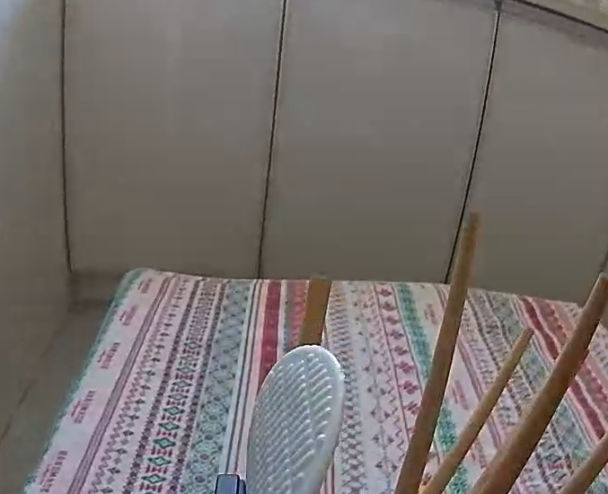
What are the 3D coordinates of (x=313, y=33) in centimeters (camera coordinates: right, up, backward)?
(2.4, 39.6, -97.1)

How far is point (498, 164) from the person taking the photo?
1093mm

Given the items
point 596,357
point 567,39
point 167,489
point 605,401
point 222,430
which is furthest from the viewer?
point 567,39

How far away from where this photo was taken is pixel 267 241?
1121mm

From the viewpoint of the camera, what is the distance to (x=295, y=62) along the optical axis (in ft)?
3.24

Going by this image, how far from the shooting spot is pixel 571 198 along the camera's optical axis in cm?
113.1

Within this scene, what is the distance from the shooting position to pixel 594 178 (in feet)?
3.66

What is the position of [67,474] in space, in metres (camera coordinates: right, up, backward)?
(-0.158, -0.148, -0.322)

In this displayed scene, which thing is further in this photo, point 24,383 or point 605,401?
point 24,383

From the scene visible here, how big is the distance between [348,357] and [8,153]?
0.60 meters

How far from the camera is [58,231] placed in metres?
1.02

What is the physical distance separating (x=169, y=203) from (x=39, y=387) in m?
0.43

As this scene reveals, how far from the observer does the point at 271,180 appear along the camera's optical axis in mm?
1074

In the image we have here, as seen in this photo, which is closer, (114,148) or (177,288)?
(177,288)

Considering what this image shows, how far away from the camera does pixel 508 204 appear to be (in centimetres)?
112.9

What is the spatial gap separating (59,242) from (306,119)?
54.0cm

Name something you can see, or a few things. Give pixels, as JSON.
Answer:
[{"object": "white rice paddle", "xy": [287, 450]}]

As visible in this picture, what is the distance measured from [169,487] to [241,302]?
262 millimetres
